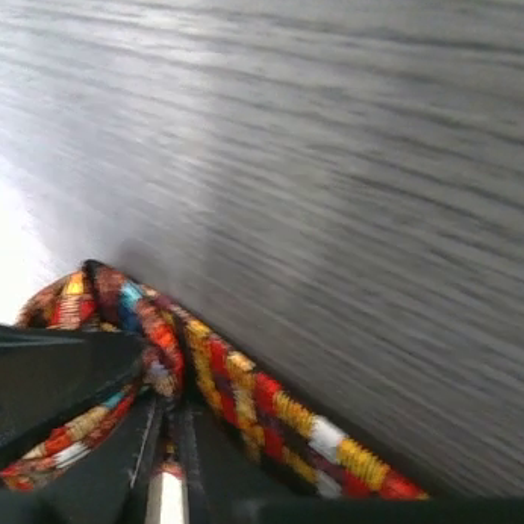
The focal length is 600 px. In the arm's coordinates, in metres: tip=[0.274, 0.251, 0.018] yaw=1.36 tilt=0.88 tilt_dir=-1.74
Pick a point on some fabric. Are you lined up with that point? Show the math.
Fabric: at (96, 297)
Spot straight below the gripper: (193, 386)
Error right in the picture ≈ -0.027 m
Error up in the picture ≈ 0.017 m
Picture right, in the arm's axes = (cos(yaw), sin(yaw)) = (cos(1.36), sin(1.36)) = (0.209, 0.978)
Picture up, in the arm's axes = (-sin(yaw), cos(yaw)) = (-0.978, 0.209)
Move = error right × picture right + error up × picture up = -0.027 × (0.209, 0.978) + 0.017 × (-0.978, 0.209) = (-0.022, -0.023) m
Goal = tip + move = (0.274, 0.251) + (-0.022, -0.023) = (0.252, 0.228) m
Distance to move = √((-0.022)² + (-0.023)²) = 0.032 m
Lined up (within 0.02 m)? 0.032 ≥ 0.02, so no
